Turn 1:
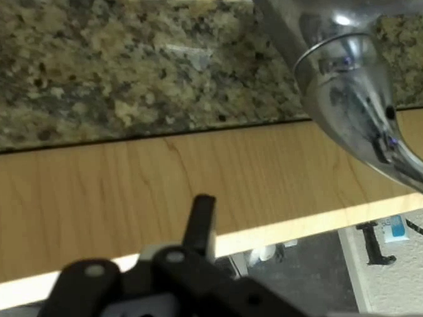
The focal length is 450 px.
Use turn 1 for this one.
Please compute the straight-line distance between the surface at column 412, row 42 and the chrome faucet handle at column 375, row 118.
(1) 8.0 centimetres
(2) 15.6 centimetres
(2)
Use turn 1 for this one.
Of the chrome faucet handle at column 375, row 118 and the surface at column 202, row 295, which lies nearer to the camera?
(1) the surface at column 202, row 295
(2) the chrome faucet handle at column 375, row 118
(1)
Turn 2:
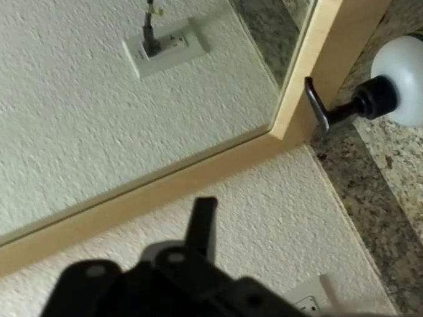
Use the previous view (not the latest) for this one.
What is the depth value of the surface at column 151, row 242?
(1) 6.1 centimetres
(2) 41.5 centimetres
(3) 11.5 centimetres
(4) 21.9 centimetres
(4)
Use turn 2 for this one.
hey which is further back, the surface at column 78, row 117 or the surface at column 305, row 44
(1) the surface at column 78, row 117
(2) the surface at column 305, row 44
(1)
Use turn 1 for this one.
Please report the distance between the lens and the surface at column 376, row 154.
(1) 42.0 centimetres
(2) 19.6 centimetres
(2)
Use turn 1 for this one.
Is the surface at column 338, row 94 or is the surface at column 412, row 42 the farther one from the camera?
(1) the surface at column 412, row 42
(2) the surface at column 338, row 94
(1)
